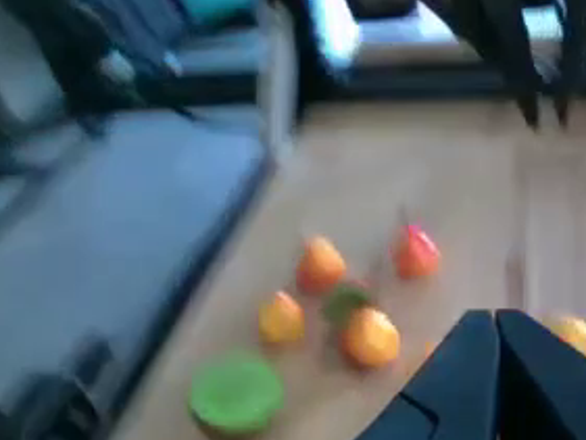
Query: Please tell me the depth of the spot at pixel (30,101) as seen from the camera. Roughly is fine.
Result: Roughly 299 centimeters
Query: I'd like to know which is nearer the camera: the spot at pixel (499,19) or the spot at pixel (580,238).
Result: The spot at pixel (499,19)
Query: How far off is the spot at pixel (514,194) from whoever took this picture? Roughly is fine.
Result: Roughly 51 centimeters
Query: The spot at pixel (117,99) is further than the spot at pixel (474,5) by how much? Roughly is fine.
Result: Roughly 51 centimeters
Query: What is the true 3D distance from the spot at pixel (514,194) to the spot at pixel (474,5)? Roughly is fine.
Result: Roughly 25 centimeters
